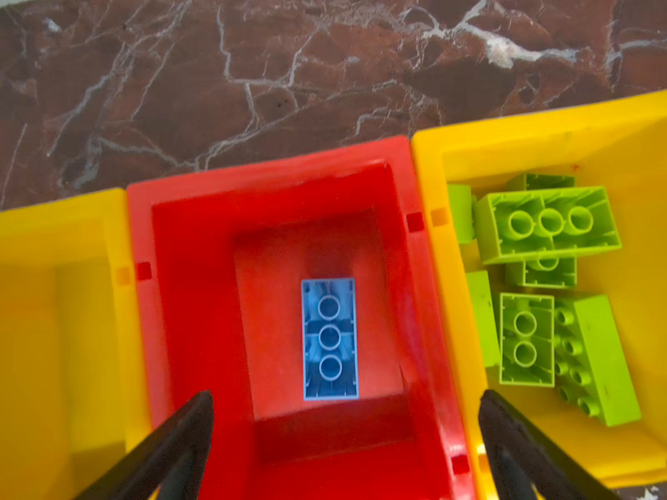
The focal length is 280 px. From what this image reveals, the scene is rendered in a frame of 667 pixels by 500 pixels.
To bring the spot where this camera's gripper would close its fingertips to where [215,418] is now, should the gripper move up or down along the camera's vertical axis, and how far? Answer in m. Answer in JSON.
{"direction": "down", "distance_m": 0.027}

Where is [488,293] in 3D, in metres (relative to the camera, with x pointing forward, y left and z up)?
(0.151, -0.086, -0.023)

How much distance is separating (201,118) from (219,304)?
0.418ft

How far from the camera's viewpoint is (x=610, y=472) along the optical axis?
13.2cm

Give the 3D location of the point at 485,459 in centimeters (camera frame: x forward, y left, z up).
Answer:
(10.3, -5.7, -7.4)

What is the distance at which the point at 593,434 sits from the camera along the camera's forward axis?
0.151 m

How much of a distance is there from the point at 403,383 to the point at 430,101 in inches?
7.12

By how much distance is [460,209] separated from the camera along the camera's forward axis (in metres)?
0.153

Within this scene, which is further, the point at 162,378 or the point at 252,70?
the point at 252,70

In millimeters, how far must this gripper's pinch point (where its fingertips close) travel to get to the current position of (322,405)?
99

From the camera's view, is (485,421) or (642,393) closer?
(485,421)

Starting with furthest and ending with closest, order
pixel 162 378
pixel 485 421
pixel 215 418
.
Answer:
1. pixel 215 418
2. pixel 162 378
3. pixel 485 421

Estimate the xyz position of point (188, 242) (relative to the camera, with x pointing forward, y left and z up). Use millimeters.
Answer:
(141, 71, 3)

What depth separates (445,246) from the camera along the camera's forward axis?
11.0cm

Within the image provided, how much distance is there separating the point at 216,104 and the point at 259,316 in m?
0.143

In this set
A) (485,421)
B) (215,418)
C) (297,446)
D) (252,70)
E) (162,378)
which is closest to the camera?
(485,421)

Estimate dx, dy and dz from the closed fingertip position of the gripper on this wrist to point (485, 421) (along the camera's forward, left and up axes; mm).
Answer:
(-6, -45, -1)

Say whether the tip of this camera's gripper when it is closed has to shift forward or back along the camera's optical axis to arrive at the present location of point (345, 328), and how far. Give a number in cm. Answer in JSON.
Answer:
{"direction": "forward", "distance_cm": 6.4}

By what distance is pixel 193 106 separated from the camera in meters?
0.205

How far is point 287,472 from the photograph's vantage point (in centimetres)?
17.2

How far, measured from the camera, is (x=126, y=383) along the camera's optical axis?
4.53 inches

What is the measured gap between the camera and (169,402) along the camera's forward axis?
11.3 centimetres

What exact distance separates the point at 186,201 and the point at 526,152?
0.510 ft

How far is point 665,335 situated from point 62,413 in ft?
1.130

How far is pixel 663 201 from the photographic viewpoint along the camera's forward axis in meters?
0.119

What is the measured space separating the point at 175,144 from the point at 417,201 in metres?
0.179

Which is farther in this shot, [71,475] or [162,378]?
[71,475]
